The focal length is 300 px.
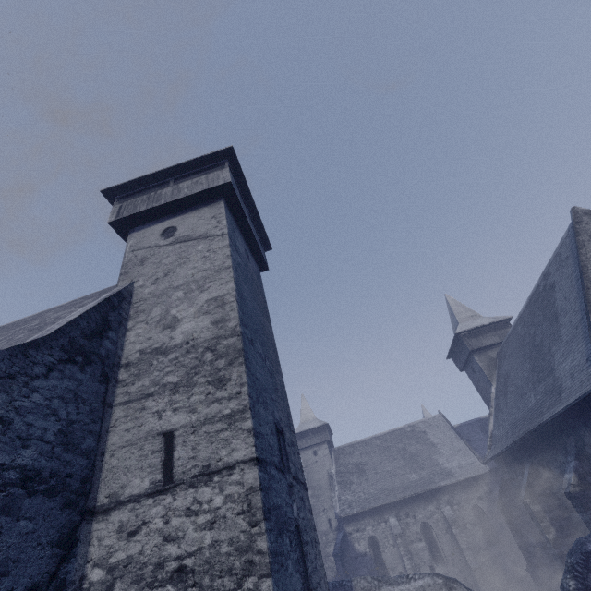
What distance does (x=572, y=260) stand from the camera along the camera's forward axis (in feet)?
39.6

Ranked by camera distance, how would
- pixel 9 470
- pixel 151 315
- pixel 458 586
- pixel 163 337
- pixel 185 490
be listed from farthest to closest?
pixel 458 586 > pixel 151 315 > pixel 163 337 > pixel 185 490 > pixel 9 470

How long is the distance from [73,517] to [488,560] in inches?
1165

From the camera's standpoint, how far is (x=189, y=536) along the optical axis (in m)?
3.86

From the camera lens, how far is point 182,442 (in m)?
4.63

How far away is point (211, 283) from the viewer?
21.8 feet

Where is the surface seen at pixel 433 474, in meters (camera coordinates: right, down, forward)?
(12.12, 15.68, 25.94)

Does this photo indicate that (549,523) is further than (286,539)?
Yes

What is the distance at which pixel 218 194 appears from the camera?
881 centimetres

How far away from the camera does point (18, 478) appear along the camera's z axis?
3.54 meters

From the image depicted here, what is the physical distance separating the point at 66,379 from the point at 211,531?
3.14 m

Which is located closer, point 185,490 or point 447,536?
point 185,490

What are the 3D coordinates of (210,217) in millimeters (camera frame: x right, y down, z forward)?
(-2405, -2197, 8320)

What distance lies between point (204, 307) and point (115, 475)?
3.17m

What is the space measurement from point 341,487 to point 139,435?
28.6 metres

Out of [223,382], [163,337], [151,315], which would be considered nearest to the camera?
[223,382]

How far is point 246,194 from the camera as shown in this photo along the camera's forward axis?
10.6m

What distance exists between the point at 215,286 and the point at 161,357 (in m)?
1.83

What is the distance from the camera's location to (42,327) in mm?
6590

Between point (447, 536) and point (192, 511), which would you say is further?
point (447, 536)

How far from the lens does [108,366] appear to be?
5582mm

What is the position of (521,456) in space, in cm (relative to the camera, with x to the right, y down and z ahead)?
(1162, 829, 1521)

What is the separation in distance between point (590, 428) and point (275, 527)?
39.6ft
